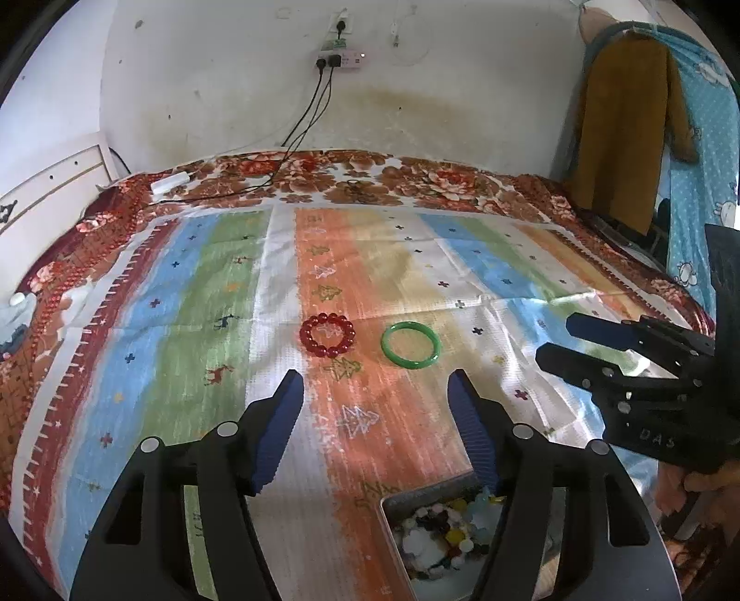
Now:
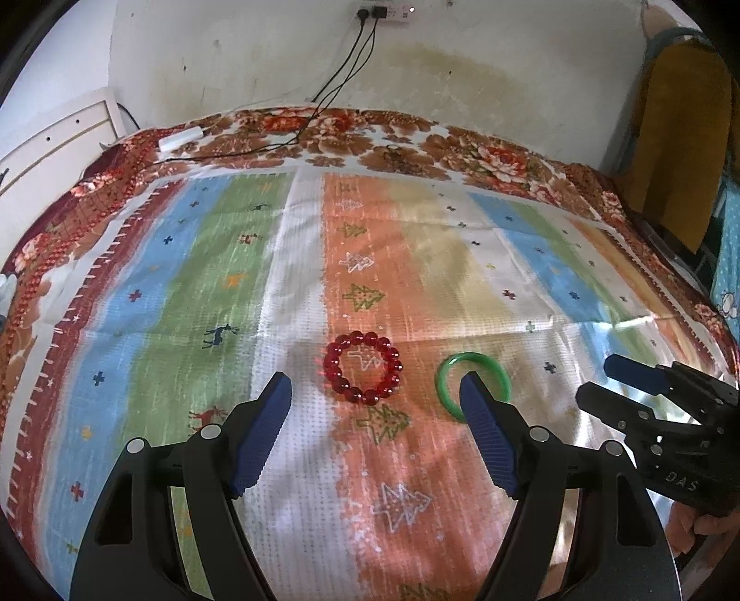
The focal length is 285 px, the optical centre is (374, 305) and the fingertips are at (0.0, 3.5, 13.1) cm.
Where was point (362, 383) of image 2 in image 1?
[326, 344]
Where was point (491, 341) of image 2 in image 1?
[425, 315]
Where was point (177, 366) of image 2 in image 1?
[194, 343]
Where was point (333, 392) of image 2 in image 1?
[307, 351]
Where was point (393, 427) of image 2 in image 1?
[350, 370]
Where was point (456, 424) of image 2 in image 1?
[397, 368]
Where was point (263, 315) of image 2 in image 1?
[256, 308]
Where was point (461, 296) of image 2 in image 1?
[402, 287]
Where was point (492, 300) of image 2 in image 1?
[427, 288]
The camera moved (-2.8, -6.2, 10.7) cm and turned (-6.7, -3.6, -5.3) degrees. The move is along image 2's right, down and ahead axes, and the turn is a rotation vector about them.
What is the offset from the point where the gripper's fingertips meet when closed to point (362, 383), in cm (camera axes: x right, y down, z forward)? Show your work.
Match in image 1: (326, 344)
Lens distortion: small
Without the rotation = (326, 344) rotated by (6.7, 3.6, 5.3) degrees = (343, 307)
Parallax in y = 307 - 383 = -76 px
Pixels from centre = 307 - 305 = 2 px
Depth = (focal length * move down - pixels from centre * move ahead) / parallax = (285 * (-6.2) - 2 * 10.7) / (-76) = (-1767 - 21.4) / (-76) = -1788.4 / (-76) = 23.5 cm
Right of the camera: about -1.1 cm
Down from the camera: about 6.6 cm
Offset = (right, down, depth) - fingertips = (-1.1, 6.6, 23.5) - (0.0, 3.5, 13.1) = (-1.1, 3.1, 10.4) cm
Is that point where the fingertips would close? no
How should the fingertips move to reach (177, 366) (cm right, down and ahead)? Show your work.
Match in image 1: (194, 343)
Lens distortion: too large to triangulate
Depth by eye: about 20.3 cm
Right of the camera: about -17.5 cm
Down from the camera: about 5.4 cm
Offset = (right, down, depth) - fingertips = (-17.5, 5.4, 20.3) - (0.0, 3.5, 13.1) = (-17.5, 1.9, 7.2) cm
Is that point where the fingertips would close? no
